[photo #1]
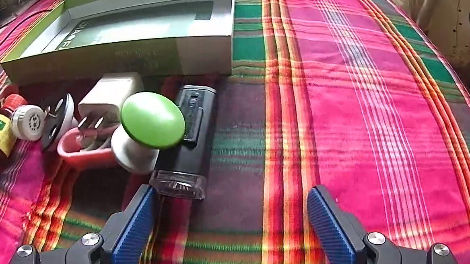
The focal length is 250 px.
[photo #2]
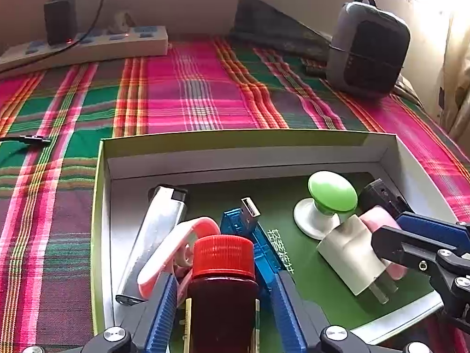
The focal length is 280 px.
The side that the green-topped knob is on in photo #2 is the right.
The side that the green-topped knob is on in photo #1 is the left.
